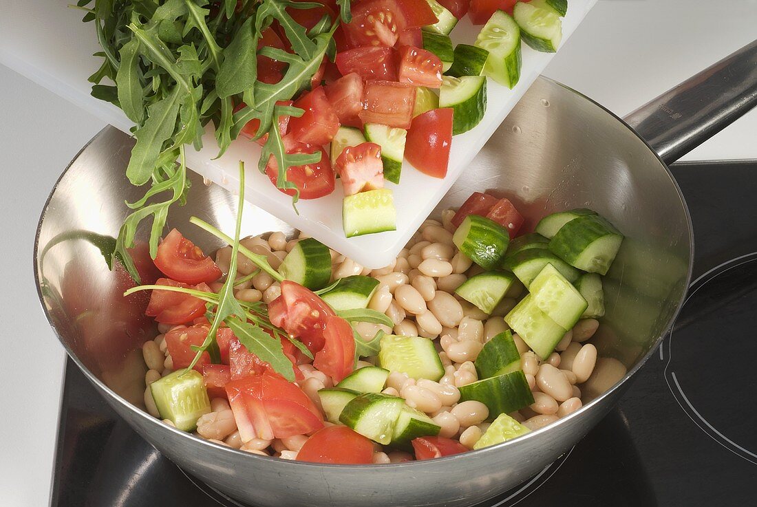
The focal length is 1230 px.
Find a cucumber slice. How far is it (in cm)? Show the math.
Position in the image: (501, 48)
Edge pixels: (497, 10), (507, 87)
Size in pixels = sqrt((507 - 497)^2 + (87 - 10)^2) = 78 px
Physical size ≈ 3.4 cm
Distance = focal length * physical size / size in pixels = 1230 * 3.4 / 78 = 53.6 cm
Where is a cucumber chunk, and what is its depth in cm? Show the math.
Position in the image: (499, 393)
Edge pixels: (460, 394), (530, 392)
Size in pixels = sqrt((530 - 460)^2 + (394 - 392)^2) = 70 px
Physical size ≈ 3.1 cm
Distance = focal length * physical size / size in pixels = 1230 * 3.1 / 70 = 54.5 cm
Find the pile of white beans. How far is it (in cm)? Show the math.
Position in the image: (416, 316)
Edge pixels: (162, 327), (623, 369)
Size in pixels = sqrt((623 - 162)^2 + (369 - 327)^2) = 463 px
Physical size ≈ 21.4 cm
Distance = focal length * physical size / size in pixels = 1230 * 21.4 / 463 = 56.9 cm
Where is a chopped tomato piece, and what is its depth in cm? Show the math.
Position in the image: (271, 408)
Edge pixels: (226, 394), (323, 423)
Size in pixels = sqrt((323 - 226)^2 + (423 - 394)^2) = 101 px
Physical size ≈ 4.2 cm
Distance = focal length * physical size / size in pixels = 1230 * 4.2 / 101 = 51.1 cm
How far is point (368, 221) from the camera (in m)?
0.493
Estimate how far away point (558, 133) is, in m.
0.601
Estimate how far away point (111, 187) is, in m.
0.560
